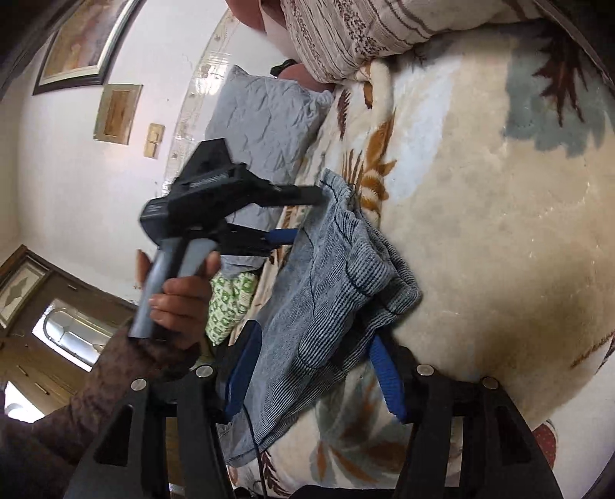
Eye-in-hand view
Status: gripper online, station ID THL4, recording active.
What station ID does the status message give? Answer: THL4
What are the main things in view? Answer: A bed with leaf-patterned bedding, a grey ribbed cloth, pillows, framed pictures, a hand holding a black gripper, and another gripper at the bottom edge.
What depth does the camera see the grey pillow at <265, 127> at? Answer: 0.554 metres.
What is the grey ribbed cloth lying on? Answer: The leaf-patterned bedding
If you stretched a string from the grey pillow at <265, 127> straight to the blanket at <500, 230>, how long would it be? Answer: 0.632 metres.
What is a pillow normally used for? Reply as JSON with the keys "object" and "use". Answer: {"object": "pillow", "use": "supporting the head while resting or sleeping"}
